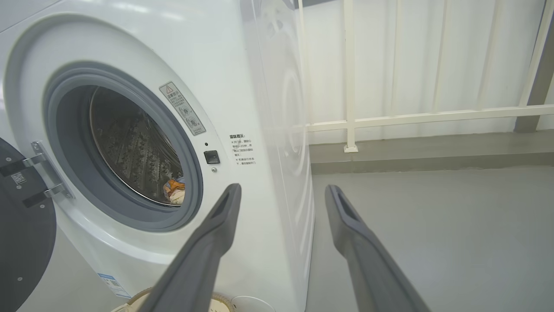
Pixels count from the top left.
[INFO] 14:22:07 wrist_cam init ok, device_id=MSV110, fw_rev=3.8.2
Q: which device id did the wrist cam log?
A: The wrist cam logged device id MSV110.
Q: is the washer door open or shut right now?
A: The washer door is open.
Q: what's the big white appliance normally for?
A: It's a washing machine, used for washing clothes.
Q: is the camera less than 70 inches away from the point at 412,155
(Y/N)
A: Y
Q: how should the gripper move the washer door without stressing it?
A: Push it gently along its hinge arc and don't press down on it.
